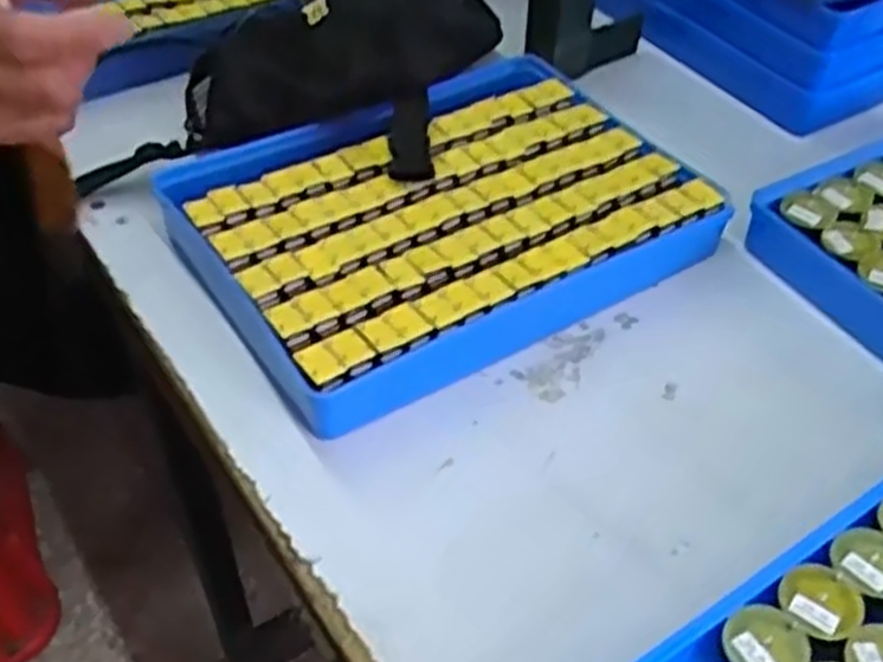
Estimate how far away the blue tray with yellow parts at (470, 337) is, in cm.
61.7
